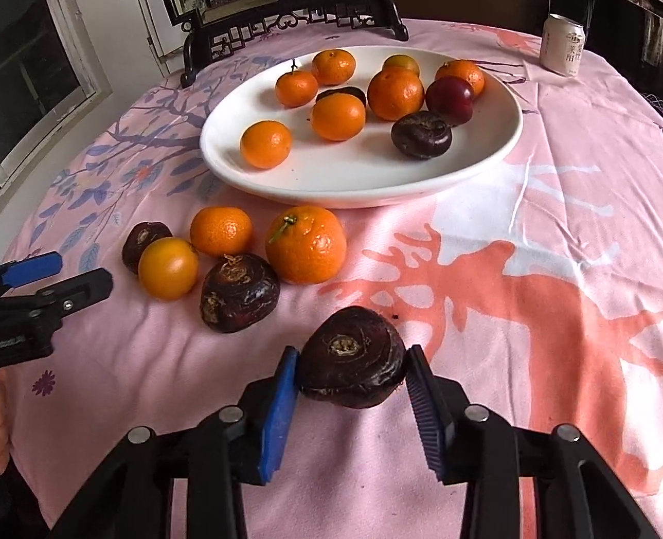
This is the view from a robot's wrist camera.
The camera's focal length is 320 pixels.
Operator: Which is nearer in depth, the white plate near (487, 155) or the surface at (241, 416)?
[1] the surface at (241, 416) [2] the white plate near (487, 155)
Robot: [1] the surface at (241, 416)
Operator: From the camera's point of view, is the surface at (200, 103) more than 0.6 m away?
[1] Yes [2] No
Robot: [2] No
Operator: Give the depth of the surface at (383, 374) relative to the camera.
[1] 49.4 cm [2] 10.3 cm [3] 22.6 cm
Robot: [2] 10.3 cm
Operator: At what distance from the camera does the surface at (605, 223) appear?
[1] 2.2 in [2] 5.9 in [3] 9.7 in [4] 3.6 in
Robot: [2] 5.9 in
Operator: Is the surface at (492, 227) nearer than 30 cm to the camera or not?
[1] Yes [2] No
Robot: [1] Yes
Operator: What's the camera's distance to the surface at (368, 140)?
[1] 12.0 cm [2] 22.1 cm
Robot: [2] 22.1 cm
